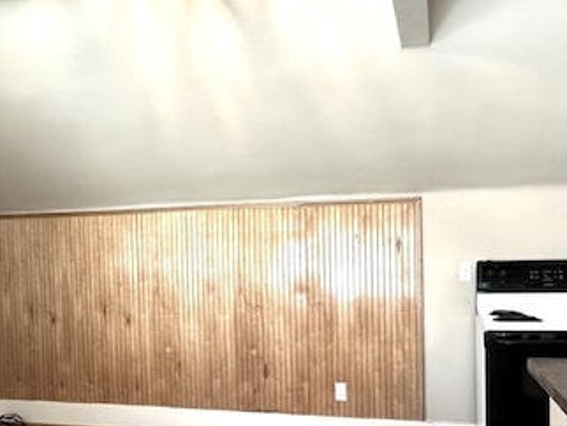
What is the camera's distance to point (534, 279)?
2.80m

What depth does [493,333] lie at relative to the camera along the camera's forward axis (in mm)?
2237

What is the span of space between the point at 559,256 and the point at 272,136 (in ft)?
6.28

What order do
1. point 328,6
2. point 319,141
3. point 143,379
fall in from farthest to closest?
point 143,379 > point 319,141 > point 328,6

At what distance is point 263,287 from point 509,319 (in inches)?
64.5

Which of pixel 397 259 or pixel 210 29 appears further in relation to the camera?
pixel 397 259

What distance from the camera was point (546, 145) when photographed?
263 cm

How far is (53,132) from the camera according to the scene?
315cm

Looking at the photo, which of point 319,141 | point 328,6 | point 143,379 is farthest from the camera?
point 143,379

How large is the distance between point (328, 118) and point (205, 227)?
4.31ft

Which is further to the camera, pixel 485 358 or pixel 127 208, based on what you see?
pixel 127 208

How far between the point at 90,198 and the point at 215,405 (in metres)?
1.82

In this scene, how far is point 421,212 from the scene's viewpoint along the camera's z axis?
3097 millimetres

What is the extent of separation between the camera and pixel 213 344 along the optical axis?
3.41m

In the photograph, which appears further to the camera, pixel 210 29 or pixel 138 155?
pixel 138 155

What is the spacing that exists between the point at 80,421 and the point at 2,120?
2.26m

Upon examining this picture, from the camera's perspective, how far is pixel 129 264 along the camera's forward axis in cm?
367

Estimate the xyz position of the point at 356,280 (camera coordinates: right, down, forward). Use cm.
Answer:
(51, 48, 315)

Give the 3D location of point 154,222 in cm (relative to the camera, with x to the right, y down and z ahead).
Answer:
(-96, 10, 365)

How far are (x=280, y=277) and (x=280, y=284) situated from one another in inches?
2.0

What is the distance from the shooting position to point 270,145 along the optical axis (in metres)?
2.96

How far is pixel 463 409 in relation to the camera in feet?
9.47

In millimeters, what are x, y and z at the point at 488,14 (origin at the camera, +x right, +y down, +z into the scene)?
(885, -827, 2102)
